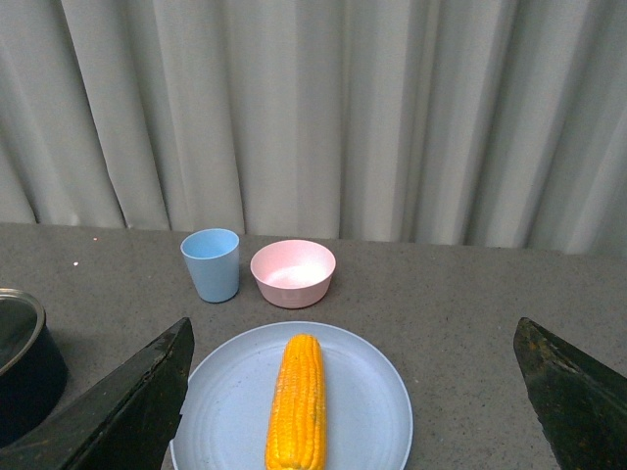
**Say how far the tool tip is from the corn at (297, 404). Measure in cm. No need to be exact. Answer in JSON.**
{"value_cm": 28}

